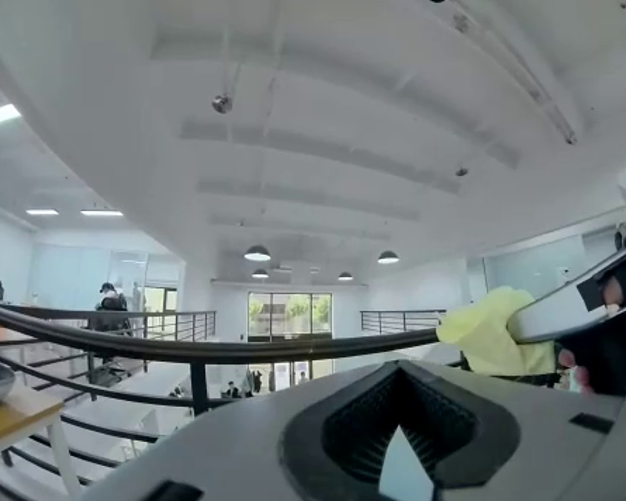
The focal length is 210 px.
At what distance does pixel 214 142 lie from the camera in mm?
3328

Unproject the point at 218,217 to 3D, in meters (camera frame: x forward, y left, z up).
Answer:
(5.683, 2.613, 0.912)

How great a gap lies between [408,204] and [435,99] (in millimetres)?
3085

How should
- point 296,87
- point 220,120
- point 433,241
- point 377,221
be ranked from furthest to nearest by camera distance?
point 377,221
point 433,241
point 220,120
point 296,87

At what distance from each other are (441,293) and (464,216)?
207.7 cm

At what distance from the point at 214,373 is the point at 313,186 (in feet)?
21.932

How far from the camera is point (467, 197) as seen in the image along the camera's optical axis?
13.273ft

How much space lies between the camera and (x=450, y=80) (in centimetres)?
187.6

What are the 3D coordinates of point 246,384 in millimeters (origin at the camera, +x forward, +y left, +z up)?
(6774, 2517, -4798)

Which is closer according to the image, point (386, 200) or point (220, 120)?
point (220, 120)

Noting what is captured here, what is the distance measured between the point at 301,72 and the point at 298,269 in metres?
6.053

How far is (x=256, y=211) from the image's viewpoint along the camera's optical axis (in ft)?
17.824

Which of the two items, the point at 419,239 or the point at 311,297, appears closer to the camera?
the point at 419,239

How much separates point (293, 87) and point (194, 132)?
1.740 meters

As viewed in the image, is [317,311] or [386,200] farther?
[317,311]

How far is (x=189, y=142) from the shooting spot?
3248 millimetres

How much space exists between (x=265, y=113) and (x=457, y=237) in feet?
15.534

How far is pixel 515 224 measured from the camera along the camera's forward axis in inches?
118.37

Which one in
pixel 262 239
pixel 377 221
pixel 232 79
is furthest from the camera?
pixel 262 239

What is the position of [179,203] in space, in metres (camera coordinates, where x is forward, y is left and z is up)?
(3.767, 2.580, 0.902)

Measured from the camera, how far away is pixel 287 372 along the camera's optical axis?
24.573 feet

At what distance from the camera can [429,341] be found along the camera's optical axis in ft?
3.251

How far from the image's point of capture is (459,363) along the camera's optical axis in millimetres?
983
